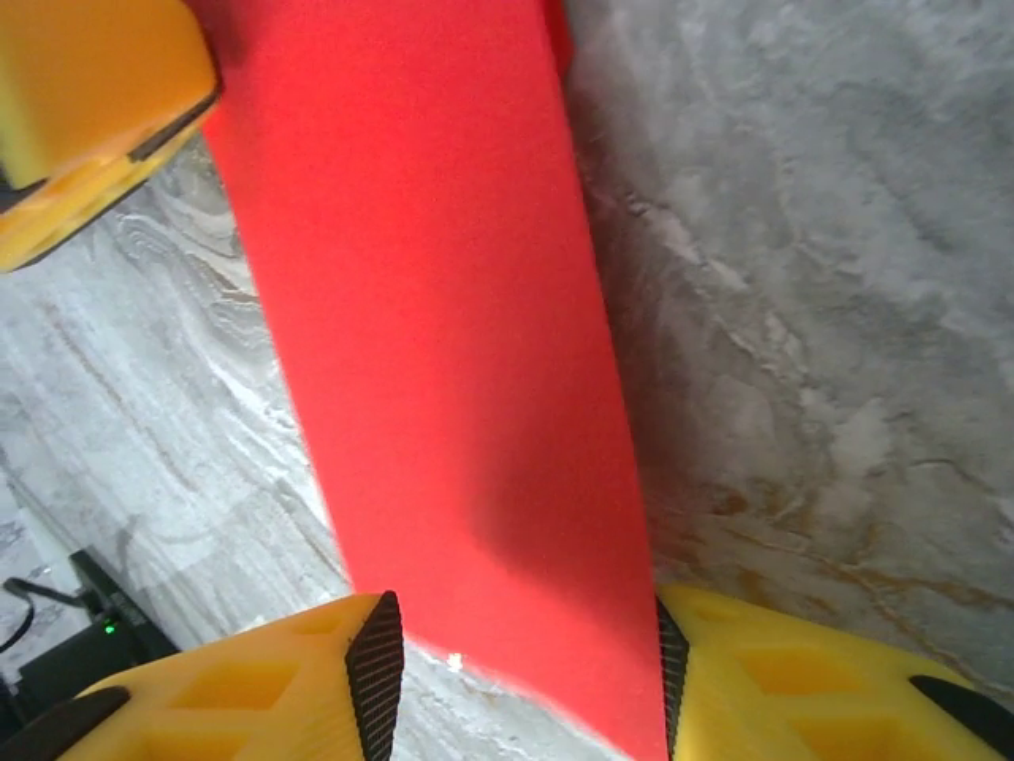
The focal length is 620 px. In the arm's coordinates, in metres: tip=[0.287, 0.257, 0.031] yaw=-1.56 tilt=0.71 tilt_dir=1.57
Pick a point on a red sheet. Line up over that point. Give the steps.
Red sheet: pixel (388, 135)
Going straight down, the gripper lands at: (572, 563)
Offset right in the picture ≈ -0.033 m
Offset up in the picture ≈ 0.065 m
Picture right, in the arm's axes = (cos(yaw), sin(yaw)) = (cos(-1.56), sin(-1.56)) = (0.011, -1.000)
Picture up, in the arm's axes = (-sin(yaw), cos(yaw)) = (1.000, 0.011)
Move = offset right * picture right + offset up * picture up = -0.033 * (0.011, -1.000) + 0.065 * (1.000, 0.011) = (0.065, 0.034) m
New position = tip + move = (0.287, 0.257) + (0.065, 0.034) = (0.352, 0.291) m
Length of the move = sqrt(0.065^2 + 0.034^2) = 0.073 m
Lined up before moving (within 0.02 m)? 0.073 >= 0.02, so no
